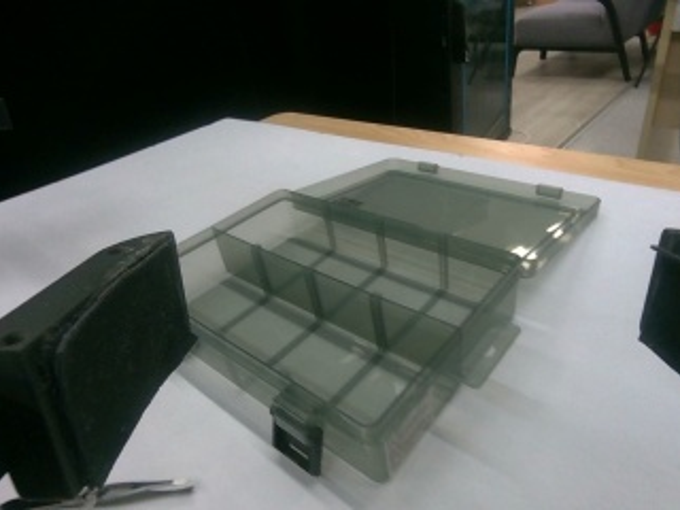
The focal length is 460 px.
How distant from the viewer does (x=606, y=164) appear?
0.430 meters

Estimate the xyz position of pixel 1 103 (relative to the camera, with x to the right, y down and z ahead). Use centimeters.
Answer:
(-26.4, -11.9, 38.3)

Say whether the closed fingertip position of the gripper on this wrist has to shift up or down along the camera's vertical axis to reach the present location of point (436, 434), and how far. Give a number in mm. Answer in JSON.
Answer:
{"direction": "down", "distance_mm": 75}

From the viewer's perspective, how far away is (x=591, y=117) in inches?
93.95

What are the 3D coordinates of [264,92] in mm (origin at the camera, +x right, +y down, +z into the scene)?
(-170, -374, 1078)

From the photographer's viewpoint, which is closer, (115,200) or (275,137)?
(115,200)

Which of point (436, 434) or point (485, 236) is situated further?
point (485, 236)

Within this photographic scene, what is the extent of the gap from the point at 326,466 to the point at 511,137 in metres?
2.425

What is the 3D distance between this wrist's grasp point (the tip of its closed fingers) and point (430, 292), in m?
0.182

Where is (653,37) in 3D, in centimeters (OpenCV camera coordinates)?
(236.2, -164.5, 326.2)

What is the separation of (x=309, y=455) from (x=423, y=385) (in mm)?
56

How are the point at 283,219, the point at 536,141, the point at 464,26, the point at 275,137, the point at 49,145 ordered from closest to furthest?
the point at 283,219, the point at 275,137, the point at 49,145, the point at 464,26, the point at 536,141

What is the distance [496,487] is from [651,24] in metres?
4.154

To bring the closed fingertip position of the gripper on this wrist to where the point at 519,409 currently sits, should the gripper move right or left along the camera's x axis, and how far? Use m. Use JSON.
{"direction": "right", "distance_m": 0.065}

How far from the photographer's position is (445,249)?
0.274m

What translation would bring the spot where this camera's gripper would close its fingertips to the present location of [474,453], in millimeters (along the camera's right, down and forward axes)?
(40, 79, 84)

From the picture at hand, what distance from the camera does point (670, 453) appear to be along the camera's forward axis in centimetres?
17.6

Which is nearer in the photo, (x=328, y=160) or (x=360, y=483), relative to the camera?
(x=360, y=483)

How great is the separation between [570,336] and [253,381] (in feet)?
0.545

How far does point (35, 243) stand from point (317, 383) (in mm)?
339

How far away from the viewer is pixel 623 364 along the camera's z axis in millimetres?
217

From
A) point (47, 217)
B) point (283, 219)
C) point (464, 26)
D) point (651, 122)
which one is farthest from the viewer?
point (464, 26)

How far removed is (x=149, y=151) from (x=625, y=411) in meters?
0.607

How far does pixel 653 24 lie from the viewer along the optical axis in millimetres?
3217

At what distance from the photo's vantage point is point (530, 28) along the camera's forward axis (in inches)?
116.37

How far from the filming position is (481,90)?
5.736ft

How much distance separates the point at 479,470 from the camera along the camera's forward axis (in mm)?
188
